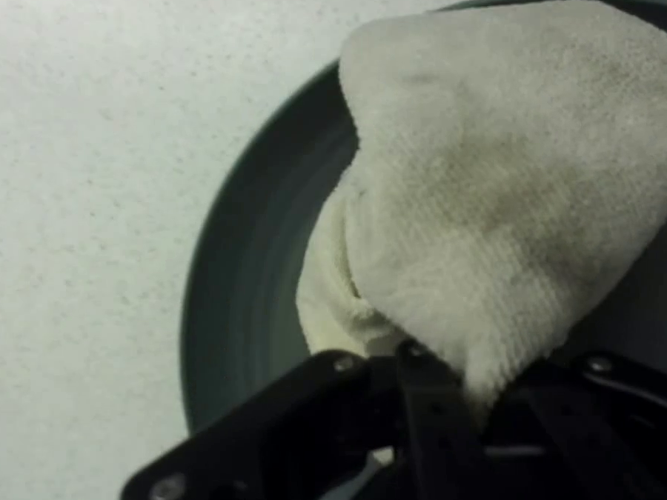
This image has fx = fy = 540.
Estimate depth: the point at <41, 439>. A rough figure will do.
roughly 0.30 metres
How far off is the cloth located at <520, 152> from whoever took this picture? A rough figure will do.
roughly 0.13 metres
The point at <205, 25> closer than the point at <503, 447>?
no
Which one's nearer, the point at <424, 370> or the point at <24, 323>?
the point at <424, 370>
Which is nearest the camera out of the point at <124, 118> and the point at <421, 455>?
the point at <421, 455>
